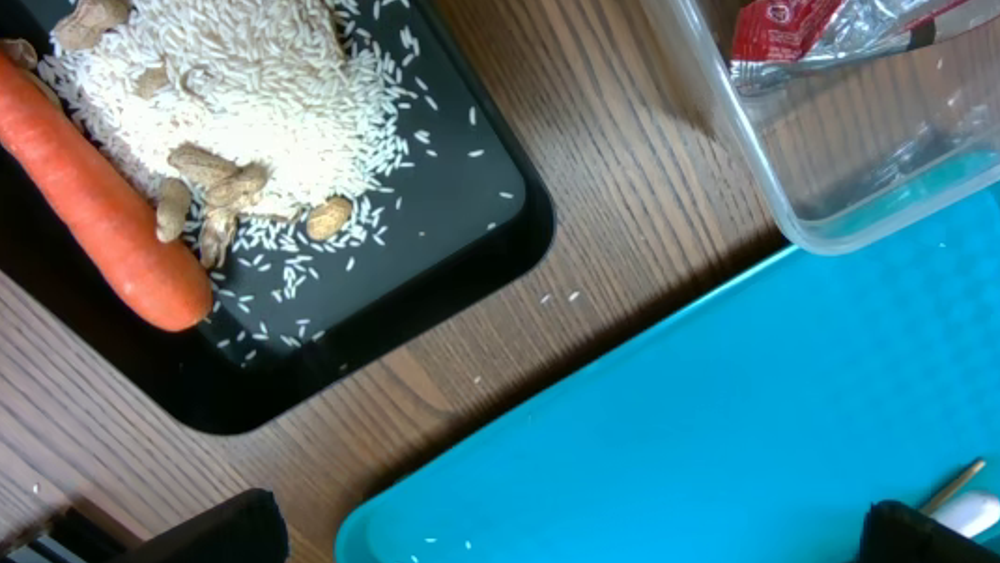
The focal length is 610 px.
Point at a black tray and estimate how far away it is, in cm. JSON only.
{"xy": [442, 251], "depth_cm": 27.8}
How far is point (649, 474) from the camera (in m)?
0.351
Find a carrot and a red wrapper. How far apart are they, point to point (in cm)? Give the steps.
Carrot: at (86, 176), depth ≈ 22.7 cm
Red wrapper: at (795, 15), depth ≈ 20.8 cm
Offset across the image ≈ 26.5 cm
Depth offset = 22.7 − 20.8 = 1.9 cm
Straight-line distance = √(offset across the image² + depth offset²) = √(26.5² + 1.9²) = 26.6 cm
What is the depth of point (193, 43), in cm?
22.0
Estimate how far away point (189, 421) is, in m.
0.261
